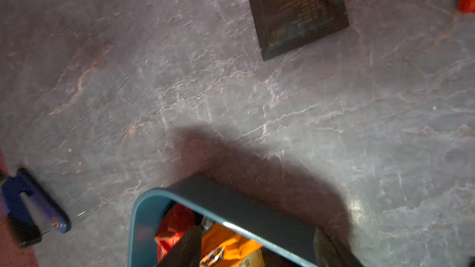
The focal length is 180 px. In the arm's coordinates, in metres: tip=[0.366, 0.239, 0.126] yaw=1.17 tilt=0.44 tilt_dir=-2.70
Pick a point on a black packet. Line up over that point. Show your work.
Black packet: pixel (298, 7)
Going straight down, the gripper lands at: (291, 166)
Error right in the image ~ 0.002 m
Error up in the image ~ 0.143 m
Image right, in the arm's axes = (cos(yaw), sin(yaw)) = (cos(1.17), sin(1.17)) = (0.390, 0.921)
Image up, in the arm's axes = (-sin(yaw), cos(yaw)) = (-0.921, 0.390)
Move = error right * image right + error up * image up = 0.002 * (0.390, 0.921) + 0.143 * (-0.921, 0.390) = (-0.131, 0.058) m
Target = tip + move = (0.366, 0.239) + (-0.131, 0.058) = (0.235, 0.297) m
Length of the move = sqrt((-0.131)**2 + 0.058**2) = 0.143 m
Lined up before the move (within 0.02 m)? 0.143 >= 0.02, so no
